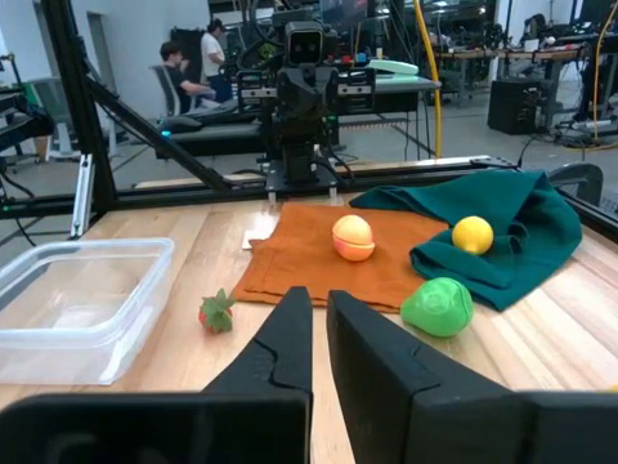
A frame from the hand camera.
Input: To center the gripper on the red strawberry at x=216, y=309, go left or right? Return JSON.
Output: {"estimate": "left"}
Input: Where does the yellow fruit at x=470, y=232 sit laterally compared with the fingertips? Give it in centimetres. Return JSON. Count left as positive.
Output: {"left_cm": -21.9}
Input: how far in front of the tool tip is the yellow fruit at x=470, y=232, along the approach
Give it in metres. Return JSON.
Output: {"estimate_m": 0.356}
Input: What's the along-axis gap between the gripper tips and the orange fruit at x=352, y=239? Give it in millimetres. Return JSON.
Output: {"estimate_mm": 369}
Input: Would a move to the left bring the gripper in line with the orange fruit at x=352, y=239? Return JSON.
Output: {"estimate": false}
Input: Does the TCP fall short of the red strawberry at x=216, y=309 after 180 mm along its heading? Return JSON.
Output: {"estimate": true}
